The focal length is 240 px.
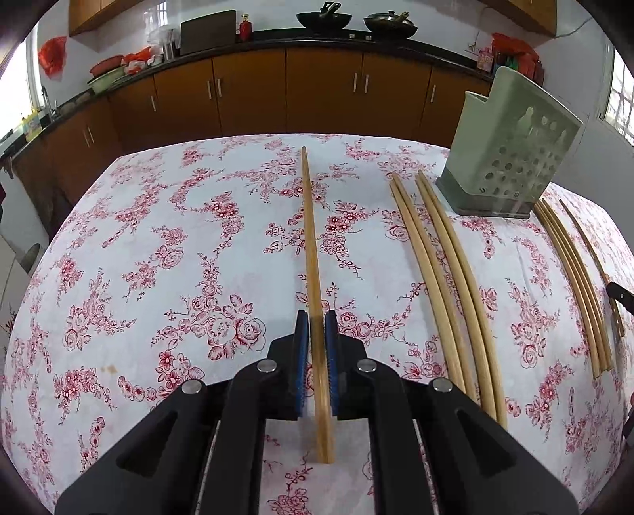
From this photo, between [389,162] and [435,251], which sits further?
[389,162]

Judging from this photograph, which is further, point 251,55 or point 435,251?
point 251,55

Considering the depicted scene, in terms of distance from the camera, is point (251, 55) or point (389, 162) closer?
point (389, 162)

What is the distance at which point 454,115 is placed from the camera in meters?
1.089

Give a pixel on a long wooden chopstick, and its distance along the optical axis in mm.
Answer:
(311, 238), 160 mm

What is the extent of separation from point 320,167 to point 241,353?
0.594ft

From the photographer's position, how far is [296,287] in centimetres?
14.6

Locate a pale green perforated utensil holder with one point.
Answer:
(511, 159)

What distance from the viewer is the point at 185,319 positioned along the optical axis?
0.416 feet

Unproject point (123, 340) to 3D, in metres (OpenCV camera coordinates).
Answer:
(-0.121, 0.052, 0.112)

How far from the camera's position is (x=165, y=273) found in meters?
0.147

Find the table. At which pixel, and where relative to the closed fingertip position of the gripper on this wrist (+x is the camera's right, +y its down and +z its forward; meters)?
[159, 238], offset (-0.126, -0.050, 0.036)

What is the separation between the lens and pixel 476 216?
0.201 metres

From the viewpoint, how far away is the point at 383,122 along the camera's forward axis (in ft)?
3.867

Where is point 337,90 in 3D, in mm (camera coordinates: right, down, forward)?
(111, -859, 1043)

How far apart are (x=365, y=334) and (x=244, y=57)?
1.326 meters

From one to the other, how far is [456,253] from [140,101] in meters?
1.643

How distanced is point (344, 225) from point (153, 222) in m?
0.164

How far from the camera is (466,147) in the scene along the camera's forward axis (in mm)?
169

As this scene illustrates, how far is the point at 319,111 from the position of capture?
3.727 ft
